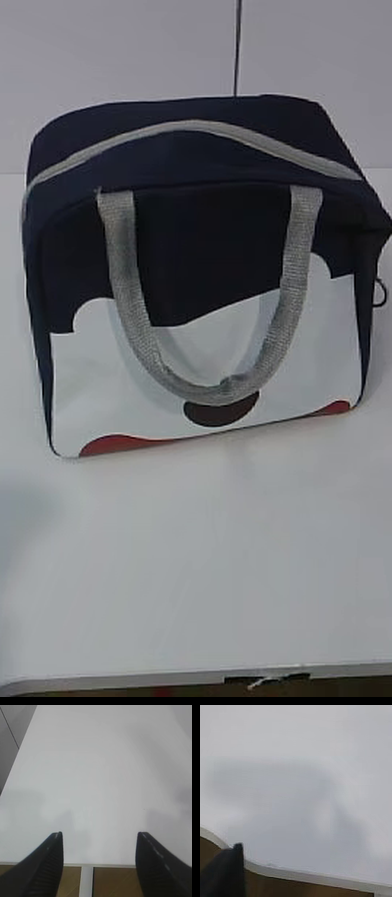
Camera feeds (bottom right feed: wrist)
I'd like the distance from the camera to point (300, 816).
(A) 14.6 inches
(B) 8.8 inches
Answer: (A) 14.6 inches
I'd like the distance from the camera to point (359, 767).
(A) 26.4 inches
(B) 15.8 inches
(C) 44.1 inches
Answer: (B) 15.8 inches
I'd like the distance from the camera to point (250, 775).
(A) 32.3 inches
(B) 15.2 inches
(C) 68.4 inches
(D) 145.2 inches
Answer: (B) 15.2 inches
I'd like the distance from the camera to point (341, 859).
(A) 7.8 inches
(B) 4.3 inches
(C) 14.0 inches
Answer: (C) 14.0 inches
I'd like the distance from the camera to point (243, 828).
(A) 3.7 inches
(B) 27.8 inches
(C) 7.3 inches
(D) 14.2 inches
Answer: (D) 14.2 inches
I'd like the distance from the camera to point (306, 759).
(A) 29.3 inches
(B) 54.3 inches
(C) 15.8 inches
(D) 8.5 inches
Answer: (C) 15.8 inches
